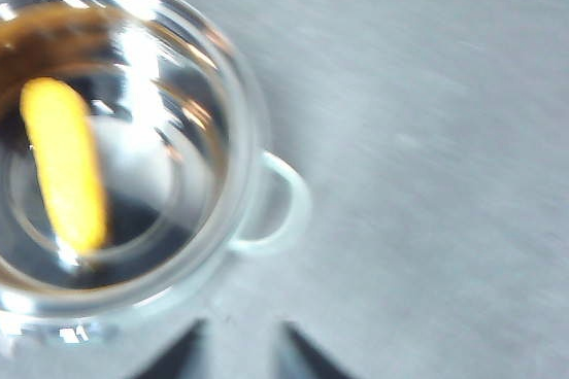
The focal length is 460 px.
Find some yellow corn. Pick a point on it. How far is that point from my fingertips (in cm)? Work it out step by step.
Where the fingertips would meet: pixel (251, 350), depth: about 12.3 cm
Yellow corn: pixel (55, 111), depth: about 31.8 cm
Forward = object depth - fingertip depth = 31.8 - 12.3 = 19.5 cm
Right of the fingertips: about -13.2 cm
Down from the fingertips: about -11.7 cm
Straight-line distance = sqrt(forward^2 + right^2 + down^2) = sqrt(19.5^2 + (-13.2)^2 + (-11.7)^2) = 26.3 cm
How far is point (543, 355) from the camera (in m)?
0.458
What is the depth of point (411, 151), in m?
0.478
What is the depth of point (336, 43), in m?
0.488
